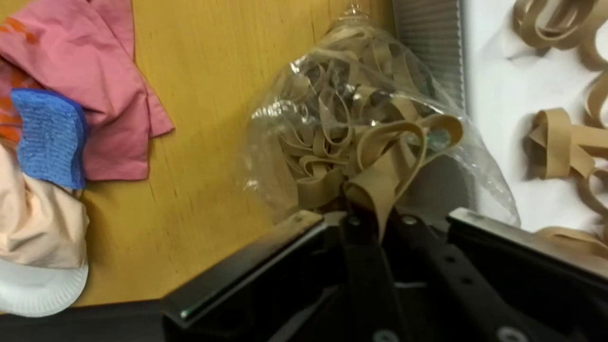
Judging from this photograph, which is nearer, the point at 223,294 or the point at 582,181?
the point at 223,294

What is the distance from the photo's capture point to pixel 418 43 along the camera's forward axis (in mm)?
322

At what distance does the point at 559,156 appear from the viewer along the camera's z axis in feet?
0.77

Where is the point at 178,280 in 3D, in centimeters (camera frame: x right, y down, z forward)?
(-18.1, 15.9, 50.5)

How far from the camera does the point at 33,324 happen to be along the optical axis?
0.55 m

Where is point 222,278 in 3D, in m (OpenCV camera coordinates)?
(-0.022, 0.029, 0.095)

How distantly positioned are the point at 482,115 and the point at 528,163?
0.05m

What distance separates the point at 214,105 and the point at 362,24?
192 mm

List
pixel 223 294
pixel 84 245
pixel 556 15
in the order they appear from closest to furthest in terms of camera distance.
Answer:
pixel 223 294 < pixel 556 15 < pixel 84 245

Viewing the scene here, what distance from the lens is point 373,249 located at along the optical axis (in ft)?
0.34

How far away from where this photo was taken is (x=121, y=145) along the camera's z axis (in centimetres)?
41.5

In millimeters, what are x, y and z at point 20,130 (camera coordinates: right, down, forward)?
(-312, -44, 386)

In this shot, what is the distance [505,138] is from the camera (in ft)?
0.84

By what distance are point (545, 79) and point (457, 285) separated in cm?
22.3

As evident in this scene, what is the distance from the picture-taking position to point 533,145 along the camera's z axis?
256 mm

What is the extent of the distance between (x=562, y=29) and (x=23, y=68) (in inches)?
17.64

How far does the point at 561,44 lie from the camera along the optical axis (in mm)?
221

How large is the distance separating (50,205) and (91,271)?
150 mm

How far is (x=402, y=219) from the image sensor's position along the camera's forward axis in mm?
130

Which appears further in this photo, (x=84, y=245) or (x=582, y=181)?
(x=84, y=245)

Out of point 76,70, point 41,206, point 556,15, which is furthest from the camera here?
point 41,206

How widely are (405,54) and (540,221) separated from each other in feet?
0.56

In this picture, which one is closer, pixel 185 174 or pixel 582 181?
pixel 582 181
